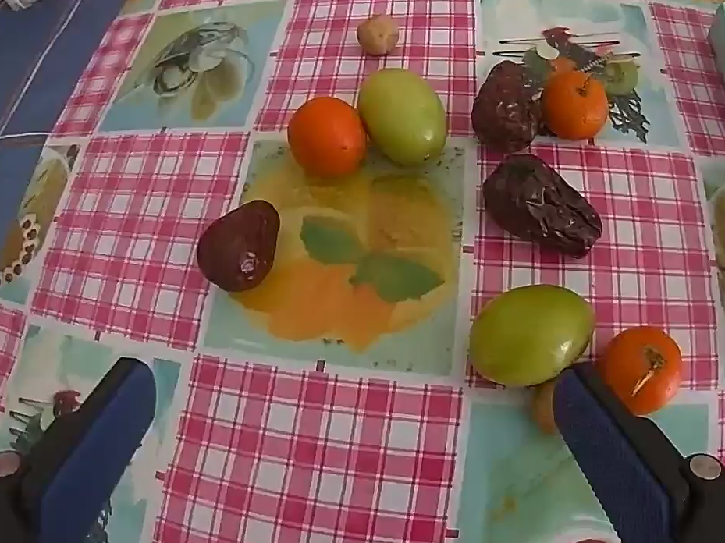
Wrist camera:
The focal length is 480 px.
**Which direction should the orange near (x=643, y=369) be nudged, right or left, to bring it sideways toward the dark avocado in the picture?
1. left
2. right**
1. left

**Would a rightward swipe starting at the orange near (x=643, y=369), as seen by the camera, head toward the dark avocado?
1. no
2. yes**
1. no

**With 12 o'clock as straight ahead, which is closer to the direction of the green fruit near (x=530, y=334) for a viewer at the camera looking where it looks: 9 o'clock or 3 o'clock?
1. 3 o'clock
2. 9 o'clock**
1. 3 o'clock

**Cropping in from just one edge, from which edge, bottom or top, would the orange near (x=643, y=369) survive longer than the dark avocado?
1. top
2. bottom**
1. top

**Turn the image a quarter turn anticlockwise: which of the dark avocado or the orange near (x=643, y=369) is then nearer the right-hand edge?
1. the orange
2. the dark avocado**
1. the orange

